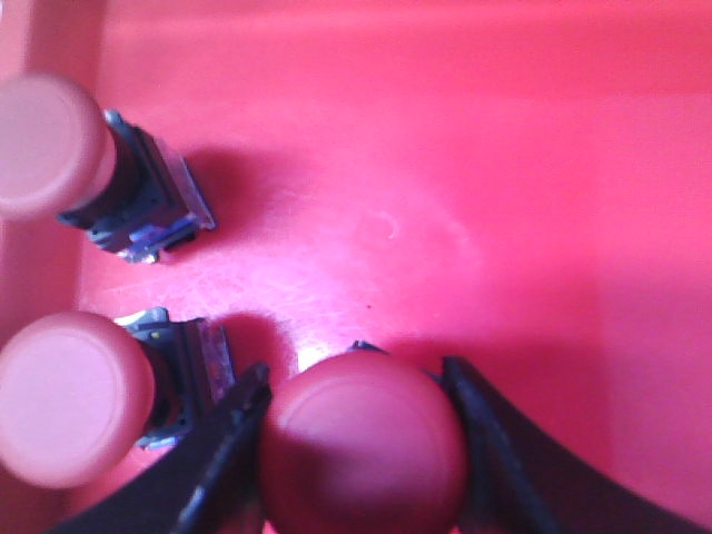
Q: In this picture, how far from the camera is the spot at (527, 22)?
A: 0.206m.
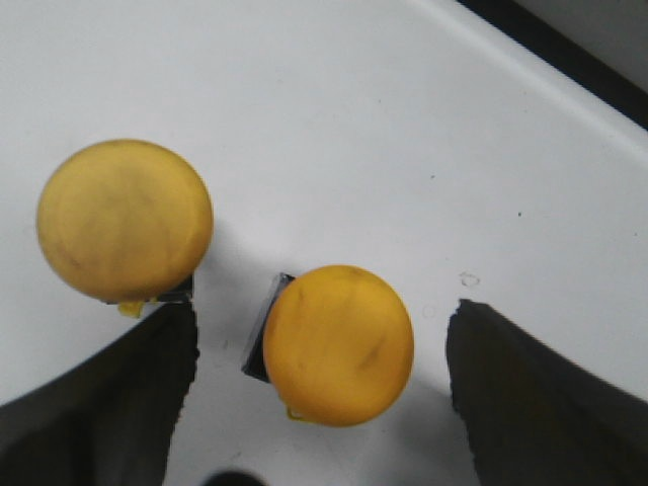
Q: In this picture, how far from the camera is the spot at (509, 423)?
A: 0.090m.
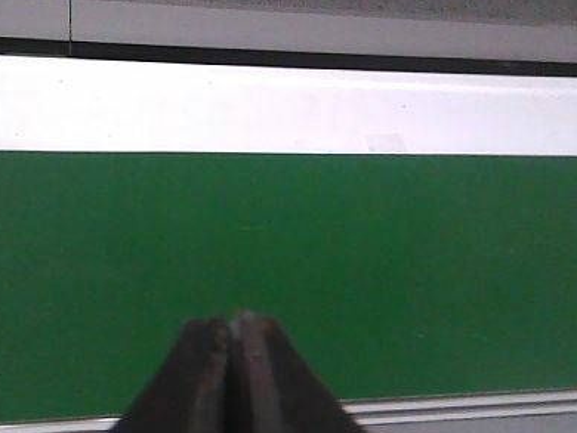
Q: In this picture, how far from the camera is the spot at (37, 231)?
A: 0.333m.
